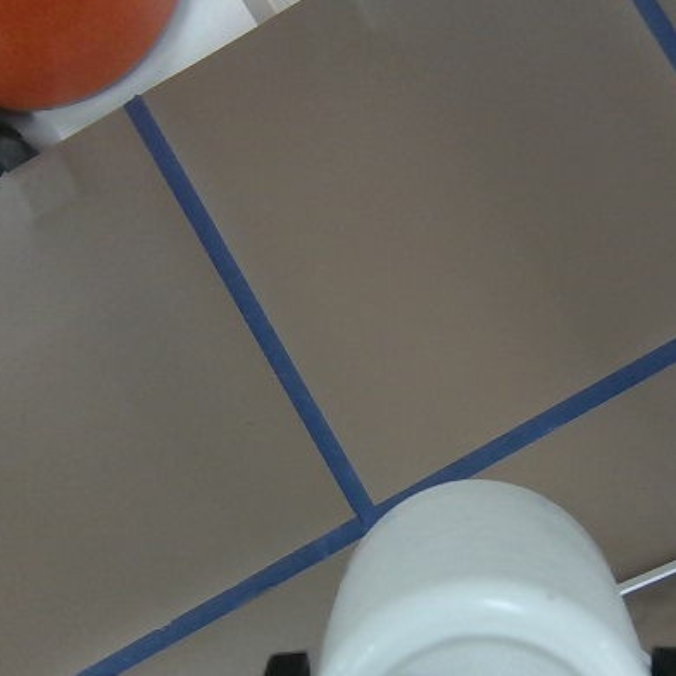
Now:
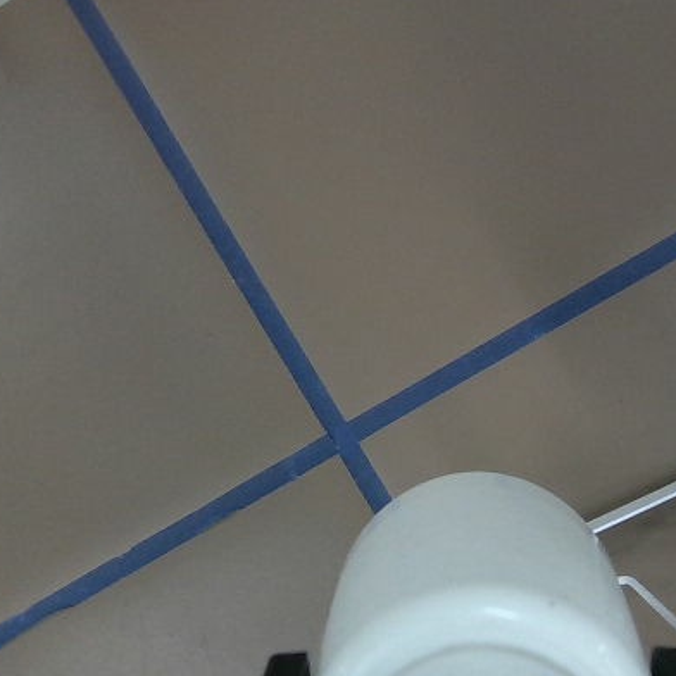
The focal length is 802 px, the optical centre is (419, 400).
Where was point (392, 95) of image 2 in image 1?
[422, 213]
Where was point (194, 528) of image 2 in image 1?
[232, 602]
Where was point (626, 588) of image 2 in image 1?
hidden
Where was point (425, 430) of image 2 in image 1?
hidden
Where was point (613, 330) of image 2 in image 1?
[620, 424]
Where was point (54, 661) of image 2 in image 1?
out of view
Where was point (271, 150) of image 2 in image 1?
[313, 260]
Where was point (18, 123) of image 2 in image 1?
[88, 233]
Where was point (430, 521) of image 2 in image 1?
moved
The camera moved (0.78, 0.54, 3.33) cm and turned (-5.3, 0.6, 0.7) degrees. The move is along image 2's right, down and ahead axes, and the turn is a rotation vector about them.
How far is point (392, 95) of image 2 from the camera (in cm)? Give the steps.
Match in image 1: (422, 213)
Lens distortion: small
Corrected for the turn = (422, 213) rotated by (5.3, -0.6, -0.7) degrees = (411, 133)
Disparity in y = 133 − 95 = 38 px
Pixels from centre = 133 − 400 = -267 px
Depth = (focal length × move down − pixels from centre × move ahead) / disparity = (802 × 0.54 − (-267) × 3.33) / 38 = (433.08 − (-889.11)) / 38 = 1322.19 / 38 = 34.8 cm
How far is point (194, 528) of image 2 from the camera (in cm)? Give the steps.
Match in image 1: (232, 602)
Lens distortion: small
Corrected for the turn = (232, 602) rotated by (5.3, -0.6, -0.7) degrees = (229, 527)
Disparity in x = 229 − 194 = 35 px
Pixels from centre = 229 − 419 = -190 px
Depth = (focal length × move right − pixels from centre × move ahead) / disparity = (802 × 0.78 − (-190) × 3.33) / 35 = (625.56 − (-632.7)) / 35 = 1258.26 / 35 = 36.0 cm
